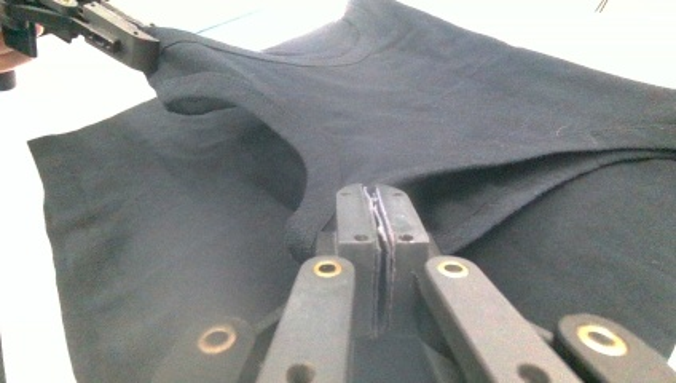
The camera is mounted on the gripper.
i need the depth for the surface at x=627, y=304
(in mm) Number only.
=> 162
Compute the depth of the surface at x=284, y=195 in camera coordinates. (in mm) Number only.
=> 225
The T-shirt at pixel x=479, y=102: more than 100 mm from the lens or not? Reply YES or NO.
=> YES.
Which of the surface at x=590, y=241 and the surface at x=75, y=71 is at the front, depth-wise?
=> surface at x=590, y=241
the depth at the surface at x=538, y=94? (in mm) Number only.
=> 243
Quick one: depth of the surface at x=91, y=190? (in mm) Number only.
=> 242
